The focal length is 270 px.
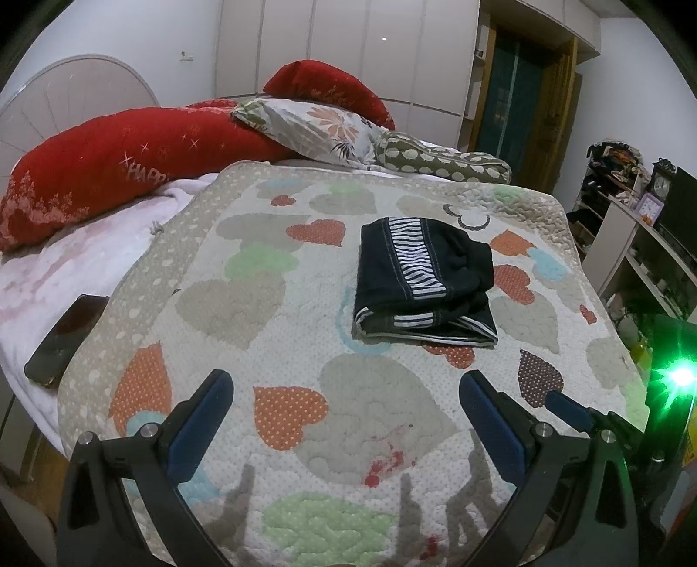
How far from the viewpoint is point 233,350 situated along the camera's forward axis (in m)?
0.229

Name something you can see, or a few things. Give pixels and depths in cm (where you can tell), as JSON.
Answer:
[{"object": "red pillow", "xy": [109, 170]}, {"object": "quilt", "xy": [279, 271], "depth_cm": 32.0}, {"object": "folded pants", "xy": [425, 284], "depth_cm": 24.9}]

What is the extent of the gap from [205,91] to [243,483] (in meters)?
2.492

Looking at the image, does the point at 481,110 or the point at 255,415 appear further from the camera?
the point at 481,110

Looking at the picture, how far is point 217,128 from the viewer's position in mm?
535

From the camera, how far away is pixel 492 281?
26.9 centimetres

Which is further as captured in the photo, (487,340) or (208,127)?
(208,127)

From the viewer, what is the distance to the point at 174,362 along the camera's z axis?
205 mm

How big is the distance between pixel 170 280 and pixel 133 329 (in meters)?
0.087

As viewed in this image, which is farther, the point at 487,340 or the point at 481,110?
the point at 481,110

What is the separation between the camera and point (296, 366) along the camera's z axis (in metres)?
0.225

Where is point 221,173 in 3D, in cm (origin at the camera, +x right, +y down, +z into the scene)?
(-29.6, -28.4, 54.3)

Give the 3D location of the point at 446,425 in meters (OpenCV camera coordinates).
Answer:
(0.083, 0.110, 0.192)

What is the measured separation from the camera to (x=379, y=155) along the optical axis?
27.75 inches

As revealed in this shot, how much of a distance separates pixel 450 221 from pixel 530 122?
312.7 cm

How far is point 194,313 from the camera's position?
0.255m

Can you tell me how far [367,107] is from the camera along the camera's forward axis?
817 mm

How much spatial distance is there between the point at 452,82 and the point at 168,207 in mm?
2128
